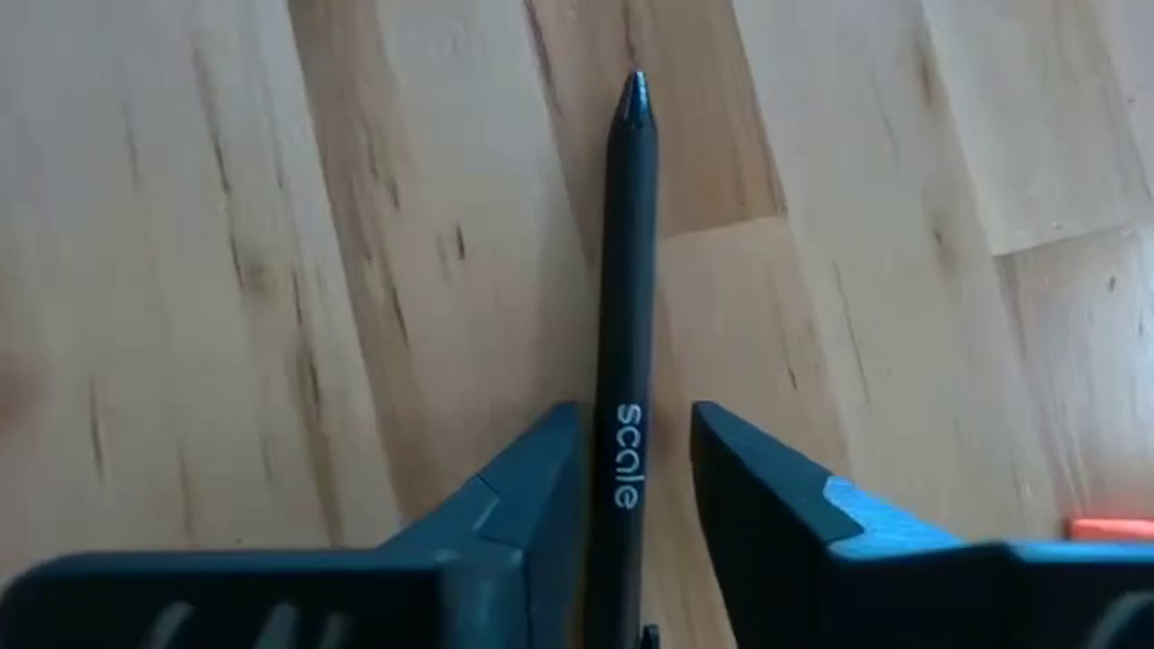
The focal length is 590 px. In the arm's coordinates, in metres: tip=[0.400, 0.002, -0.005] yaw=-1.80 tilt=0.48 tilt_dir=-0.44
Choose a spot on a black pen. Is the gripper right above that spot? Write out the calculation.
Black pen: pixel (621, 343)
Going straight down, the gripper lands at: (644, 423)
Offset right in the picture ~ -0.005 m
Offset up in the picture ~ 0.014 m
Picture right, in the arm's axes = (cos(yaw), sin(yaw)) = (cos(-1.80), sin(-1.80)) = (-0.227, -0.974)
Picture up, in the arm's axes = (-sin(yaw), cos(yaw)) = (0.974, -0.227)
Move = offset right * picture right + offset up * picture up = -0.005 * (-0.227, -0.974) + 0.014 * (0.974, -0.227) = (0.015, 0.002) m
Target = tip + move = (0.400, 0.002) + (0.015, 0.002) = (0.415, 0.004) m
Length of the move = sqrt(0.015**2 + 0.002**2) = 0.015 m
Lined up (within 0.02 m)? 0.015 < 0.02, so yes
